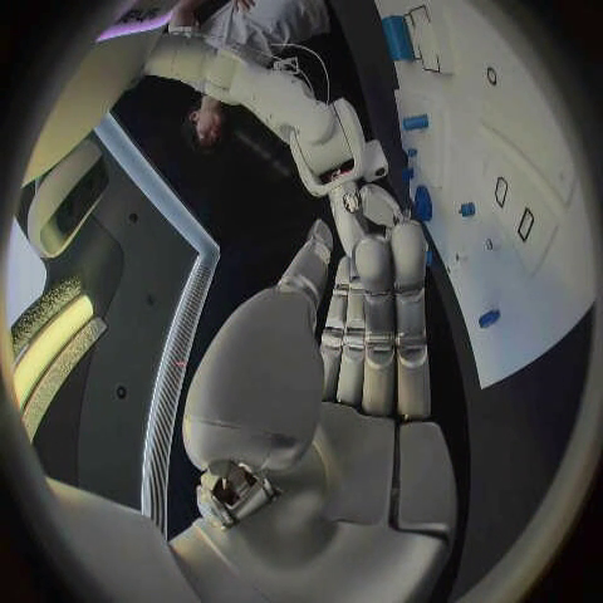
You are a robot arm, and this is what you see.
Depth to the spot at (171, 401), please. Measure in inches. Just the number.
41.9
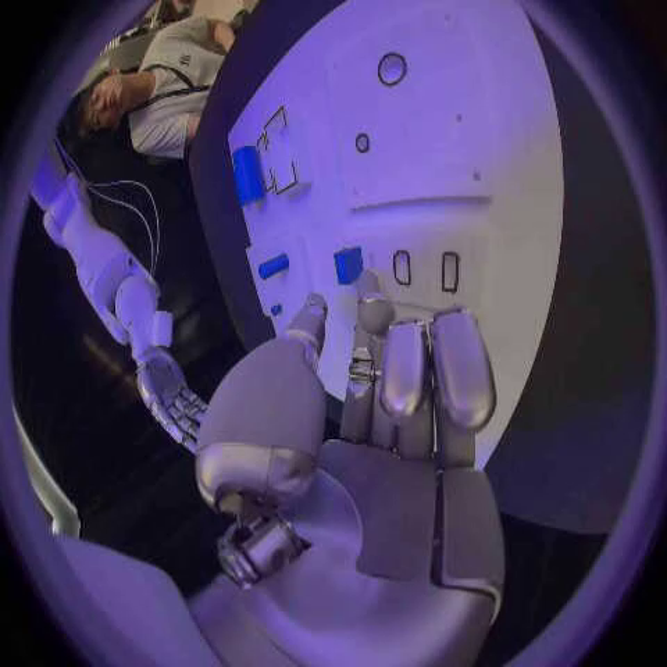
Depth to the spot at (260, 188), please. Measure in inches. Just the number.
8.0
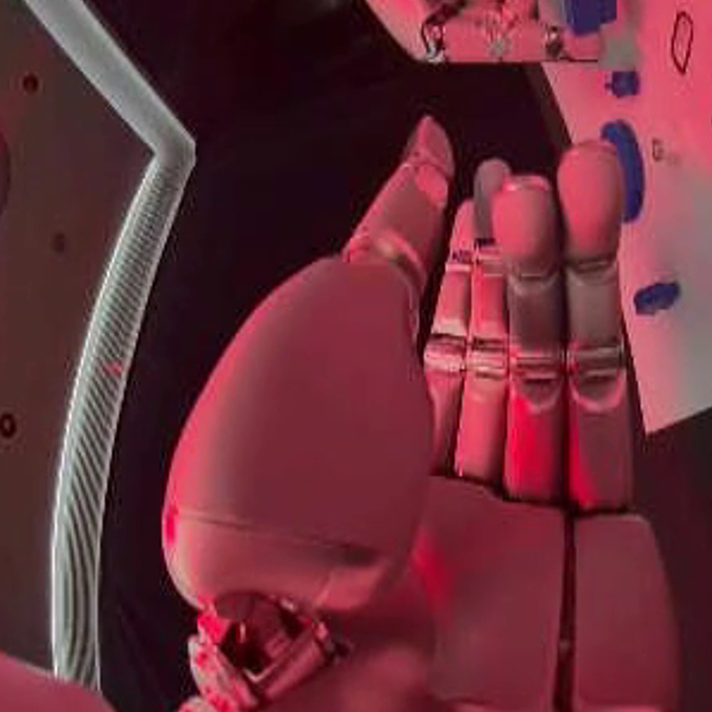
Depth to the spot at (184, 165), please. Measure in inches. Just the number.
56.9
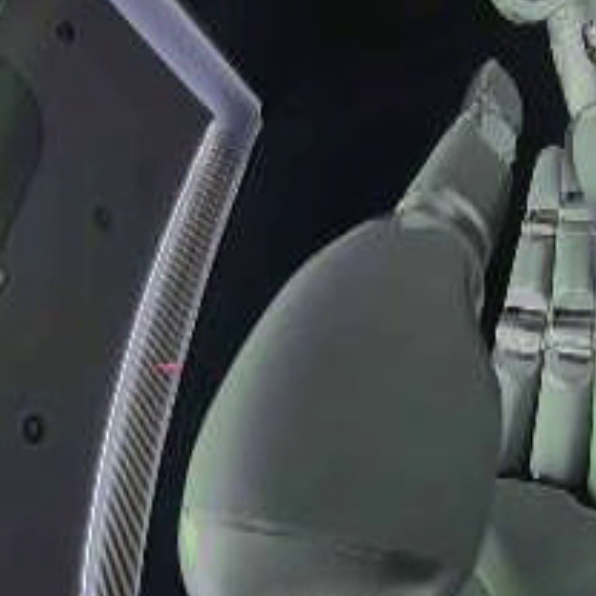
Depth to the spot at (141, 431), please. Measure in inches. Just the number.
58.8
